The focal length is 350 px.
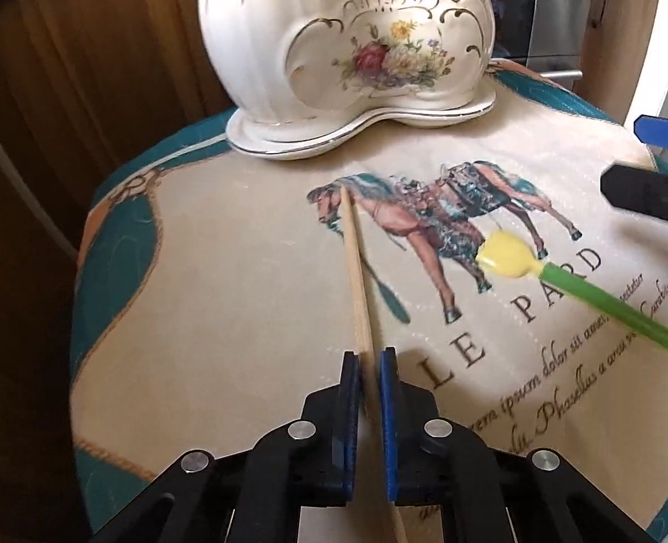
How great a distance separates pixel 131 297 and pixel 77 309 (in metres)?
0.046

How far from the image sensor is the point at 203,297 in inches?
6.24

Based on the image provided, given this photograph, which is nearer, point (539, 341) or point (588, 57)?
point (539, 341)

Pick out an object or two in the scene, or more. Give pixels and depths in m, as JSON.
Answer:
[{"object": "wooden chopstick", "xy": [357, 271], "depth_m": 0.154}, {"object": "holder", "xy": [347, 16], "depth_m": 0.133}, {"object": "horse-print cloth", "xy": [235, 300], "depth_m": 0.155}]

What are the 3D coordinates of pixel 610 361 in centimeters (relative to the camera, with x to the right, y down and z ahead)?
(11.4, 3.8, 10.8)

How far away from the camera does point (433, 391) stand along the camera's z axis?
0.118 metres

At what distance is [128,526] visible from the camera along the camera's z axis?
0.047m

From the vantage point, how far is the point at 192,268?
0.557ft

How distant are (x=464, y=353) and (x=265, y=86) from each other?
0.154m

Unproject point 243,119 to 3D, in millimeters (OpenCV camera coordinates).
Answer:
(-61, -98, 206)

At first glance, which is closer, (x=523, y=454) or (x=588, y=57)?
(x=523, y=454)

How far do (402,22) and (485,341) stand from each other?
159 mm

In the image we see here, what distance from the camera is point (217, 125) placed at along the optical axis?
0.817ft

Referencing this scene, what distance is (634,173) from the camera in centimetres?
8.5

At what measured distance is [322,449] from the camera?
0.248ft

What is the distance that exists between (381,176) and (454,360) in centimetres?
11.2

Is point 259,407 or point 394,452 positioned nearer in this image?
point 394,452

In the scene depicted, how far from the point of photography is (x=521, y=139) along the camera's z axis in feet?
0.652
